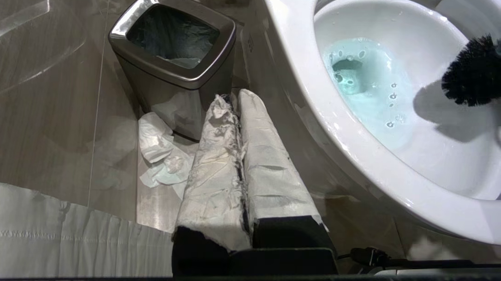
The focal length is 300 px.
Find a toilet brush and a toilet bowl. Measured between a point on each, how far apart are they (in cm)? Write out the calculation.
Toilet brush: at (471, 79), depth ≈ 46.6 cm
Toilet bowl: at (368, 16), depth ≈ 54.3 cm
Offset in the image plane ≈ 17.2 cm
Depth offset = 54.3 − 46.6 = 7.7 cm
Total distance = √(offset in the image plane² + depth offset²) = √(17.2² + 7.7²) = 18.8 cm
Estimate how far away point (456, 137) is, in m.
0.469
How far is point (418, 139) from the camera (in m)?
0.504
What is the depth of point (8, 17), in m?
0.294
